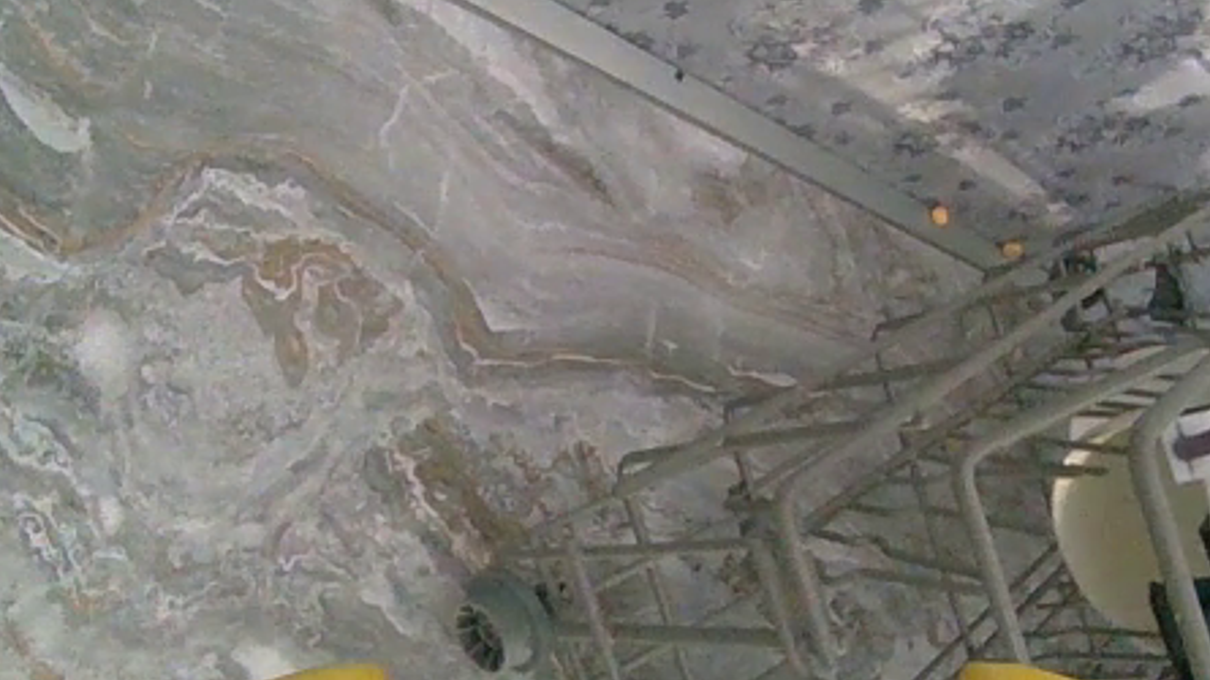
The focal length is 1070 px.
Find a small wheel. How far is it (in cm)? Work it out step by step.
Pixel: (501, 618)
Edge pixels: (481, 668), (524, 580)
Size in pixels = √((524 - 481)² + (668 - 580)²) = 98 px
Physical size ≈ 3.3 cm
Distance = focal length · physical size / size in pixels = 1070 · 3.3 / 98 = 36.0 cm
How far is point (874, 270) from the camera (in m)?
0.567
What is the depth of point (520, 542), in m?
0.387
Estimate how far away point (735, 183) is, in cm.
50.7
